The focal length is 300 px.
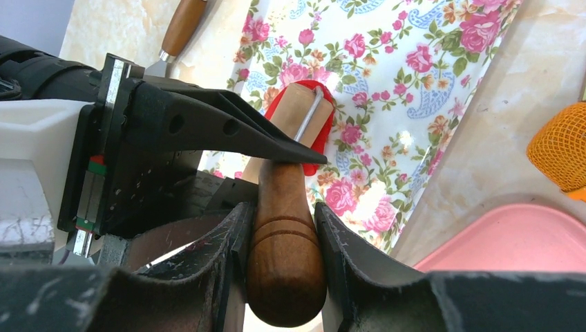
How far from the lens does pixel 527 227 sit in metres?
0.19

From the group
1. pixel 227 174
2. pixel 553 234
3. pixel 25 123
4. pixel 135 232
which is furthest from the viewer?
pixel 227 174

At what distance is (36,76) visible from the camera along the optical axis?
12.8 centimetres

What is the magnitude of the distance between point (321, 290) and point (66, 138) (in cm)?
9.8

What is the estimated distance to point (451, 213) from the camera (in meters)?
0.22

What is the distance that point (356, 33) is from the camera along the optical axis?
0.810 ft

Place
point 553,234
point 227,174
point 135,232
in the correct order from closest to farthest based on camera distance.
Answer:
point 135,232, point 553,234, point 227,174

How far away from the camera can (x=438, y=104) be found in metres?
0.22

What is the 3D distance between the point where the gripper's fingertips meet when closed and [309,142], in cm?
7.7

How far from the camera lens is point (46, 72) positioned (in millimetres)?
129

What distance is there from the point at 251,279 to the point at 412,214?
170mm

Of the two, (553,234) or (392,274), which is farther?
(553,234)

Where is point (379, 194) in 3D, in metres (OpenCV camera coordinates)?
(0.070, 0.021, 0.243)

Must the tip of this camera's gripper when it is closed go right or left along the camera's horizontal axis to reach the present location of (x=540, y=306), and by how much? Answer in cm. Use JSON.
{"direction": "right", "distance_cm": 3.0}

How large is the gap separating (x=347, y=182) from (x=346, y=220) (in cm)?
3.3

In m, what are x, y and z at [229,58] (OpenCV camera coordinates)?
(-0.070, -0.119, 0.325)

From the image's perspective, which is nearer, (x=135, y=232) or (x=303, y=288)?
(x=303, y=288)

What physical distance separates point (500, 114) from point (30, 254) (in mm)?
244

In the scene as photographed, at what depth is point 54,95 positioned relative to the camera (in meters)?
0.13

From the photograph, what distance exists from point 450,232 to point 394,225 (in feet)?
0.13

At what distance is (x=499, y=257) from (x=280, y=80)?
0.23m

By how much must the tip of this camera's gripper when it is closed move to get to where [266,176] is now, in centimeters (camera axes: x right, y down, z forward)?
(-1.0, -1.6, 1.2)

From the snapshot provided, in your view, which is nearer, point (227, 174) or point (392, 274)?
point (392, 274)

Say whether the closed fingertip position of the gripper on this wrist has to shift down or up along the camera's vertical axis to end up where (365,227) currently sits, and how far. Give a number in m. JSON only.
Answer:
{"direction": "down", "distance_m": 0.030}

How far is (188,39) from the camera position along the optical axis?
0.35 metres

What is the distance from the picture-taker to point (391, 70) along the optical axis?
9.17 inches

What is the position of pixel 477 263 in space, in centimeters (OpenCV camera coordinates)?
(12.9, 6.7, 20.8)
